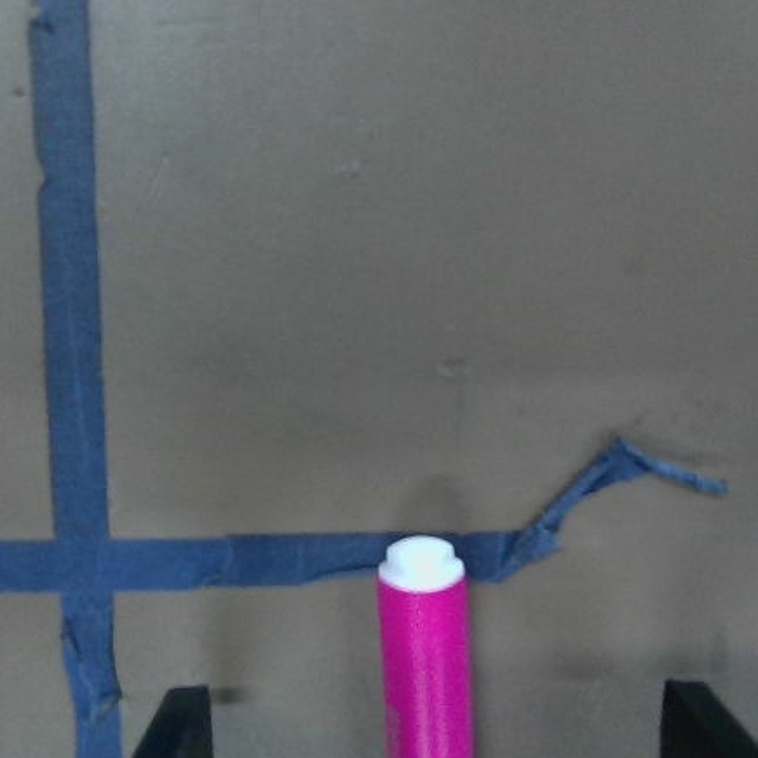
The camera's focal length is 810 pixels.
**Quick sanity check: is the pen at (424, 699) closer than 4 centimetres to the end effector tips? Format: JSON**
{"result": true}

